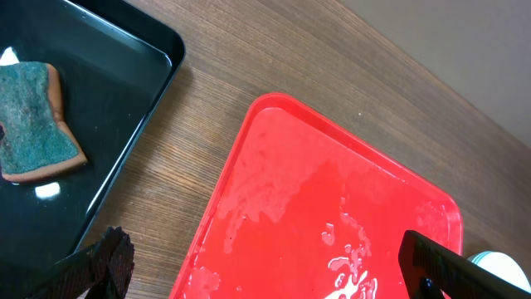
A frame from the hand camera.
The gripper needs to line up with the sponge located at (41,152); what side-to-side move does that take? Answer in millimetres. 175 millimetres left
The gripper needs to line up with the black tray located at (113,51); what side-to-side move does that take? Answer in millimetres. 159 millimetres left
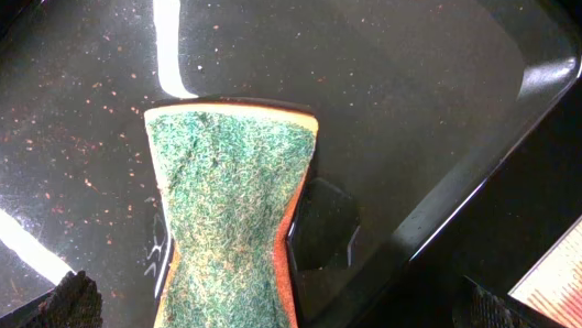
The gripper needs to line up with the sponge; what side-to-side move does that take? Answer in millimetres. 21 millimetres left
